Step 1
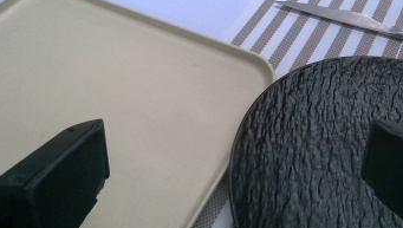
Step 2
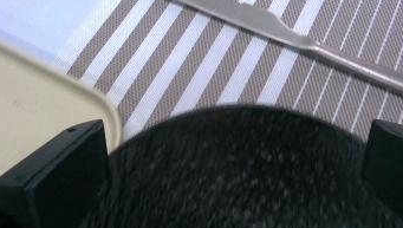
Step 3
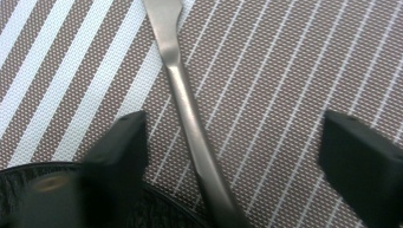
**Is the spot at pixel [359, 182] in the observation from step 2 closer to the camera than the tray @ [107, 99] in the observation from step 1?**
Yep.

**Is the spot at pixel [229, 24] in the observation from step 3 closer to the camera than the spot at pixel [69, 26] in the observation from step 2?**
Yep.

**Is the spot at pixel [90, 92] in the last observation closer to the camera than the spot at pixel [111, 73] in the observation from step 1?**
Yep.

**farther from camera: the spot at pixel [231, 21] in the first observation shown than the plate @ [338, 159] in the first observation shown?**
Yep.

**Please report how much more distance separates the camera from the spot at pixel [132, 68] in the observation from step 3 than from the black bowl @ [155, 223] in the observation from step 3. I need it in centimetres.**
2.9 centimetres.

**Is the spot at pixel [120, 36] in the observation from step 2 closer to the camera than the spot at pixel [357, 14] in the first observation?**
Yep.

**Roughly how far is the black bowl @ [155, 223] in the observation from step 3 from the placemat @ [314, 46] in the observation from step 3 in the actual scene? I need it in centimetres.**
11.9 centimetres.

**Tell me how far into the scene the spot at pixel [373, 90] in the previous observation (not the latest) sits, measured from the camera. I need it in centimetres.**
16.5 centimetres.

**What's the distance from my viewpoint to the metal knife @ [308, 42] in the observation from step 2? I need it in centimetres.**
17.2 centimetres.

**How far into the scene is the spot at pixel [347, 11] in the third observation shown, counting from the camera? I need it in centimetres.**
13.3 centimetres.

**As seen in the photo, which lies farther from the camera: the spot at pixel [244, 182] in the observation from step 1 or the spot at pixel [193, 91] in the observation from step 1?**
The spot at pixel [193, 91] in the observation from step 1.

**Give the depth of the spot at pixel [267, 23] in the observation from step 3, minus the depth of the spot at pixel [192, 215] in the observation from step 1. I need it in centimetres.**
-4.5 centimetres.

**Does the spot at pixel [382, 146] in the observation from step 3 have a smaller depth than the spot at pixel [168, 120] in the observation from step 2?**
Yep.

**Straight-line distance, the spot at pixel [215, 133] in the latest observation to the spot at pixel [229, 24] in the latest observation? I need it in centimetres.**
6.1 centimetres.

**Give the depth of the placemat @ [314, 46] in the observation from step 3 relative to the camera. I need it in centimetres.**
13.4 centimetres.

